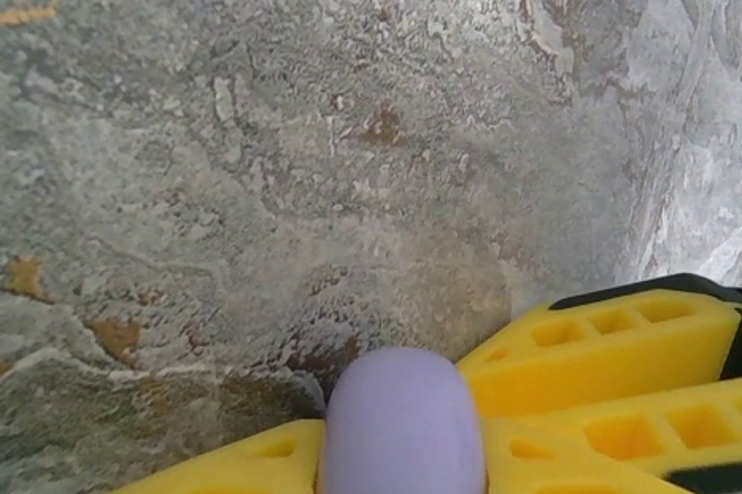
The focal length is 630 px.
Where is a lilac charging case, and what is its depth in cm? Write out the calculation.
Pixel: (402, 474)
Edge pixels: (320, 473), (485, 473)
Size in pixels = 485 - 320 = 165 px
Real size ≈ 1.9 cm
Distance = focal length * real size / size in pixels = 630 * 1.9 / 165 = 7.3 cm
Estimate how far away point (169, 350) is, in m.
0.07
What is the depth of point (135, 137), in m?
0.07
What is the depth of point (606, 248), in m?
0.18
